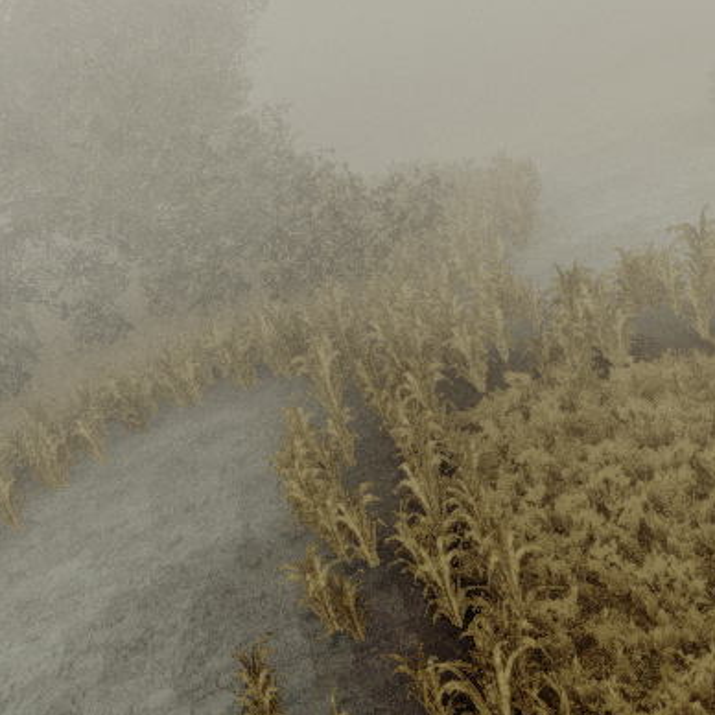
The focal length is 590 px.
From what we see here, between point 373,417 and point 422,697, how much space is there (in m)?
6.97

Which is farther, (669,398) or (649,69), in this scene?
(649,69)

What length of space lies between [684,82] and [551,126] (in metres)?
9.63

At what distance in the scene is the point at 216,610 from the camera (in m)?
9.97

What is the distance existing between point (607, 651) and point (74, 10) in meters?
27.3

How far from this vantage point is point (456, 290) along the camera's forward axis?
753 inches

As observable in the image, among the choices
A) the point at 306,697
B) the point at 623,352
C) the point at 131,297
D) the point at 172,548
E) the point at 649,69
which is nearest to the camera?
the point at 306,697

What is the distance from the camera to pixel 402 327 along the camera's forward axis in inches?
554

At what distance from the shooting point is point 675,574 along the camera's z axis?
7.57 meters

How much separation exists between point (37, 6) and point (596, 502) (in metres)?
25.1

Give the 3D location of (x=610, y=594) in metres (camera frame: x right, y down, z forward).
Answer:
(3.13, 2.88, 8.24)

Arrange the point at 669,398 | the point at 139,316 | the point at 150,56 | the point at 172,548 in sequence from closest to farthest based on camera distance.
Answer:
the point at 669,398 → the point at 172,548 → the point at 150,56 → the point at 139,316

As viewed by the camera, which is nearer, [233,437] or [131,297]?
[233,437]

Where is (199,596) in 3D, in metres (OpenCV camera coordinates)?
(-2.69, 3.91, 10.36)

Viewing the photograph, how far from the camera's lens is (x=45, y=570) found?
1225cm

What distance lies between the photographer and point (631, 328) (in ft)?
42.9

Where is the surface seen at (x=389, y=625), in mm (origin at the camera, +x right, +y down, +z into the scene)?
(388, 3583, 8779)

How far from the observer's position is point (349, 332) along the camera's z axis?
52.3 feet

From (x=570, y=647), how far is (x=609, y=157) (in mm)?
26784
